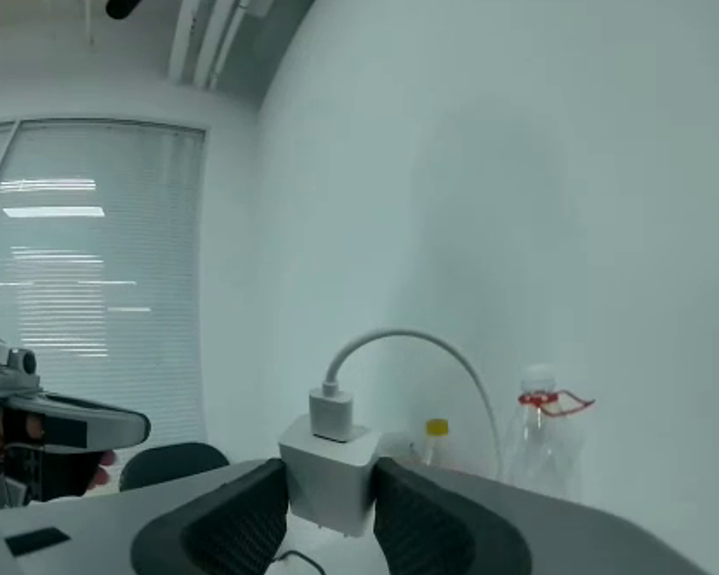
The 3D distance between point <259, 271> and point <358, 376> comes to 79.1 centimetres.
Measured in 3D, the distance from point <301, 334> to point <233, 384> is 55.7 centimetres.
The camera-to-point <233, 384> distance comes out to 103.0 centimetres.
